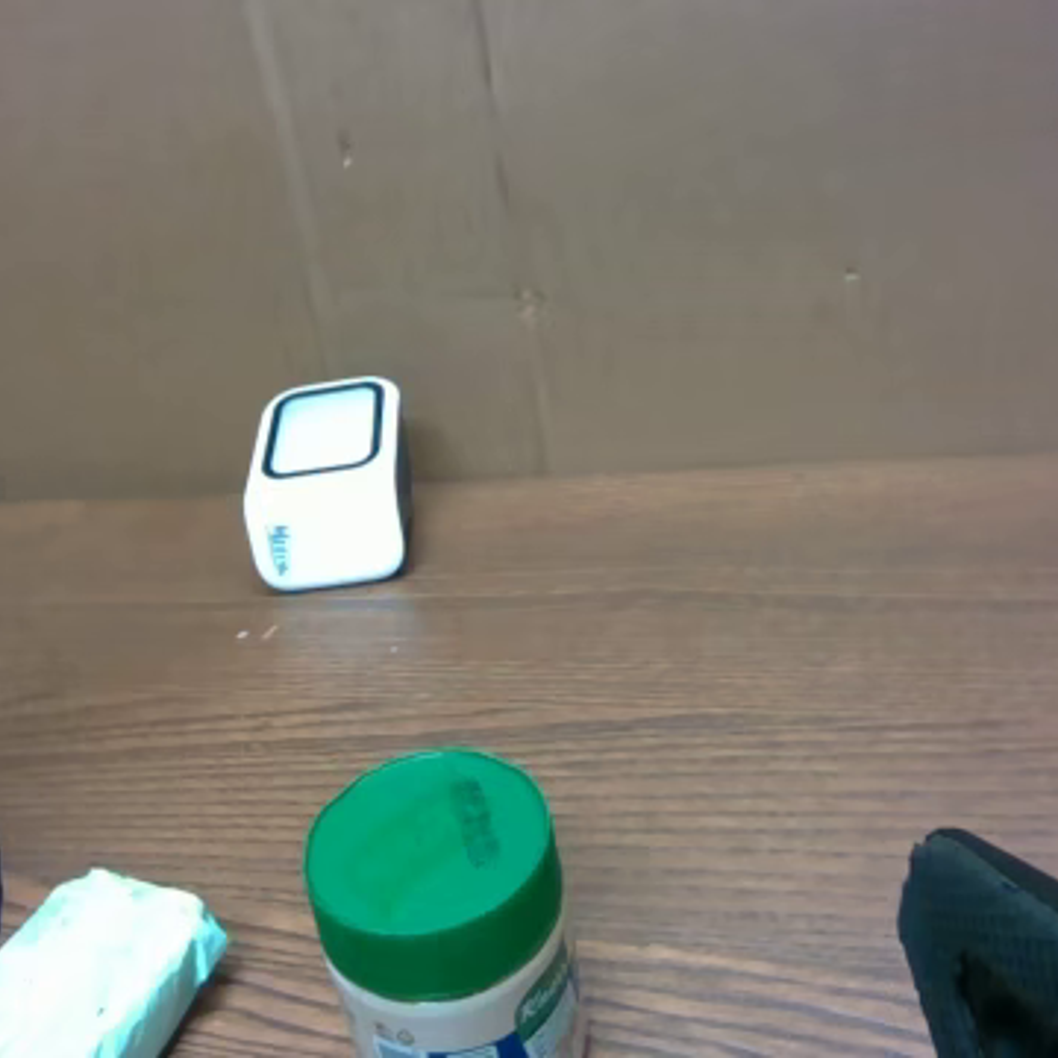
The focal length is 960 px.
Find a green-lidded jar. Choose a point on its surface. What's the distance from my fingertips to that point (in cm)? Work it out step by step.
Where the fingertips would meet: at (451, 874), depth ≈ 9.5 cm
Green-lidded jar: at (433, 850), depth ≈ 24.1 cm
Forward = object depth - fingertip depth = 24.1 - 9.5 = 14.6 cm
Right of the fingertips ≈ -0.5 cm
Down from the fingertips ≈ 4.8 cm
Straight-line distance = sqrt(forward^2 + right^2 + down^2) = sqrt(14.6^2 + (-0.5)^2 + 4.8^2) = 15.4 cm
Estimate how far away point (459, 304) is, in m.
0.619
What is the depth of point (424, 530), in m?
0.608
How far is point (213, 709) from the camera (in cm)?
46.4
